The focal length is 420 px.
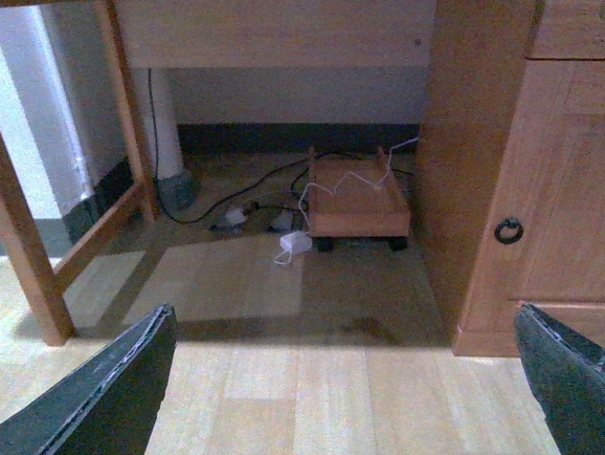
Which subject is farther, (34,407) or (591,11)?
(591,11)

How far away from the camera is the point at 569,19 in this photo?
471 millimetres

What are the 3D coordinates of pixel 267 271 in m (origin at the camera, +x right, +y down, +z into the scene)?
(-0.084, 0.105, 1.012)

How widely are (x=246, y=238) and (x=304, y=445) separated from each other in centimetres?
60.2

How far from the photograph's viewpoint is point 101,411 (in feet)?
0.23

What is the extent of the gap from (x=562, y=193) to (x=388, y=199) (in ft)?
1.96

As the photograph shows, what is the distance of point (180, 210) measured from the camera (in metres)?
1.29

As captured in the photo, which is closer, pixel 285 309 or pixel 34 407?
pixel 34 407

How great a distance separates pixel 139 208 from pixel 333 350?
2.428ft

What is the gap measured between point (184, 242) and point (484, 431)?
818 millimetres

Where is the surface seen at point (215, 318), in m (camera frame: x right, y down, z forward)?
(-0.182, 0.189, 0.874)

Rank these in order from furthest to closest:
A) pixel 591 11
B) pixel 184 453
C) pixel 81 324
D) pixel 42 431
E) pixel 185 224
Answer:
pixel 185 224
pixel 81 324
pixel 184 453
pixel 591 11
pixel 42 431

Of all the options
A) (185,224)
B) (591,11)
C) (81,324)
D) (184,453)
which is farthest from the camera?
(185,224)

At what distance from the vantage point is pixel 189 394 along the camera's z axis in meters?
0.72

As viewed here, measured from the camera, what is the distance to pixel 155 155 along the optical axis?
48.30 inches

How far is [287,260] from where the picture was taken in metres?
1.04

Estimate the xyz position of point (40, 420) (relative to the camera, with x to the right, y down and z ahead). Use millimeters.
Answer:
(-41, 30, 65)

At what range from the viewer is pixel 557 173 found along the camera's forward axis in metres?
0.57

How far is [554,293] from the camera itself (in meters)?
0.67

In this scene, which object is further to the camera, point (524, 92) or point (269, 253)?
point (269, 253)

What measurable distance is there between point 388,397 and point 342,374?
3.51 inches

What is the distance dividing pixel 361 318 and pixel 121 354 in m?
0.82

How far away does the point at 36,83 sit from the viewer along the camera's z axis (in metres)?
0.91
